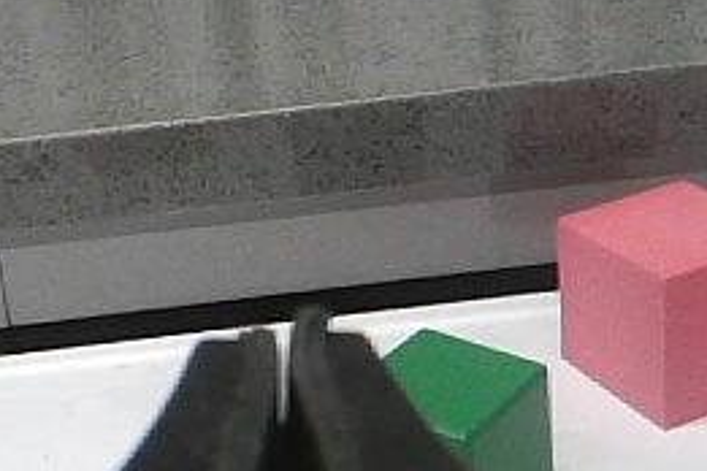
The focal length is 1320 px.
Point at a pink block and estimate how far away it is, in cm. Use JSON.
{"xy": [675, 274], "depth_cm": 44.8}
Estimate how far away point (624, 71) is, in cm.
53.4
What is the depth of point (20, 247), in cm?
55.5
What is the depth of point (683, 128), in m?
0.54
